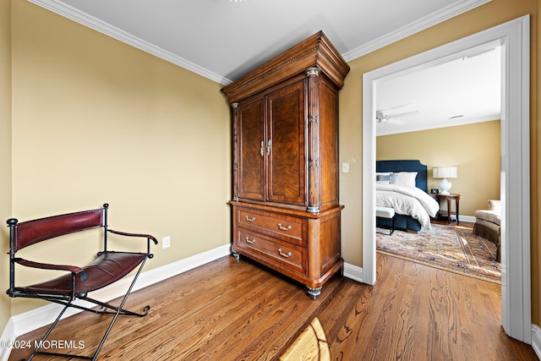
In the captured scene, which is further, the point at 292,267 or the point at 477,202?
the point at 477,202

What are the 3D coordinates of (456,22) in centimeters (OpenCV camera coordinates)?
(145, -123, 156)

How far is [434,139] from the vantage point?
517 cm

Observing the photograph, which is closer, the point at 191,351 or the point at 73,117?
the point at 191,351

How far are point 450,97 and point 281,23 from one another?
3433 mm

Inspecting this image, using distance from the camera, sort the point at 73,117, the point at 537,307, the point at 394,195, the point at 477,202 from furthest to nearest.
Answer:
1. the point at 477,202
2. the point at 394,195
3. the point at 73,117
4. the point at 537,307

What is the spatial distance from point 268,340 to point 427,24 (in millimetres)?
2721

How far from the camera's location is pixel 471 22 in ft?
4.94

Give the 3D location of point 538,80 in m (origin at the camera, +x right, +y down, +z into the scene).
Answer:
(1.65, -0.61, 1.23)

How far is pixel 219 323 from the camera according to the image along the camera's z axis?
150 centimetres

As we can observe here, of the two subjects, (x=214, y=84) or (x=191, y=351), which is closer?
(x=191, y=351)

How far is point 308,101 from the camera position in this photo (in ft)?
6.03

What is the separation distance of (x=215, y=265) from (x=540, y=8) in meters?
3.35

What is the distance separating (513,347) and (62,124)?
3493mm

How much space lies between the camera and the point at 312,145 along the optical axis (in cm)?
182

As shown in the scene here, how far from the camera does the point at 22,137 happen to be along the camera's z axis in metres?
1.41

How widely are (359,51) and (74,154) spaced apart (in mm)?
2731

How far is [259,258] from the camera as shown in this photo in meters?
2.25

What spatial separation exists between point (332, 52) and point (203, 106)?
156 cm

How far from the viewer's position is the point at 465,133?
15.7ft

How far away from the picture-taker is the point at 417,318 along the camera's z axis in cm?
153

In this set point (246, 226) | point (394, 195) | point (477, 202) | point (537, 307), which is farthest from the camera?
point (477, 202)

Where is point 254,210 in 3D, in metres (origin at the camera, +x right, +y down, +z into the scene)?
(-0.19, 0.35, 2.33)
